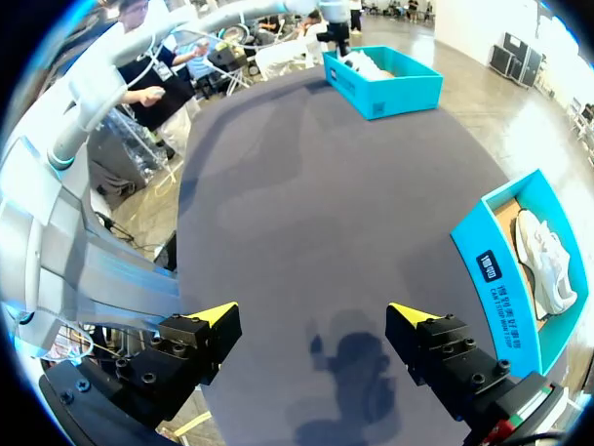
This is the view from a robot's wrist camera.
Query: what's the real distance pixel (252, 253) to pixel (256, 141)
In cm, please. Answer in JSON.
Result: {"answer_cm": 37.5}
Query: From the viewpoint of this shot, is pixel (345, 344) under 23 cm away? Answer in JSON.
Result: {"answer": false}
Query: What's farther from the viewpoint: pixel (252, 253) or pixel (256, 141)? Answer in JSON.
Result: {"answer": "pixel (256, 141)"}
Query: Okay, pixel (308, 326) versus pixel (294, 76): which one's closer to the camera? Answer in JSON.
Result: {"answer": "pixel (308, 326)"}
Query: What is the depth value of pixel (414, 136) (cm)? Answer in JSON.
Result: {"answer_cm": 48.8}
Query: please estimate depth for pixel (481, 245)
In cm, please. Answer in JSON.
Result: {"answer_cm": 25.2}
